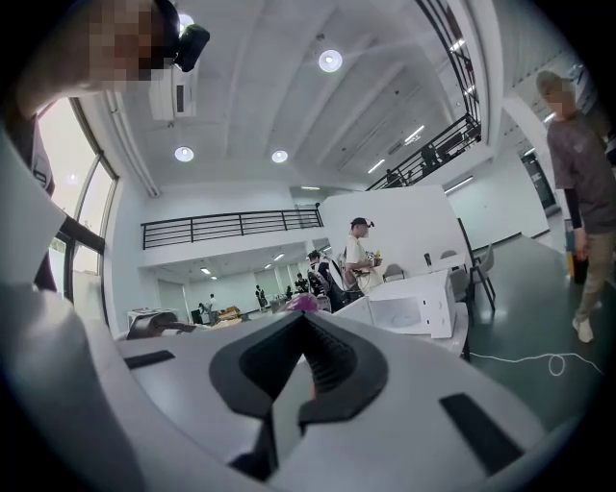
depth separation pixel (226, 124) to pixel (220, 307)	9 feet
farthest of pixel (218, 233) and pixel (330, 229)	pixel (330, 229)
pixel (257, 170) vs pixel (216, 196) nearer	pixel (216, 196)
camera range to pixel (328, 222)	17 feet
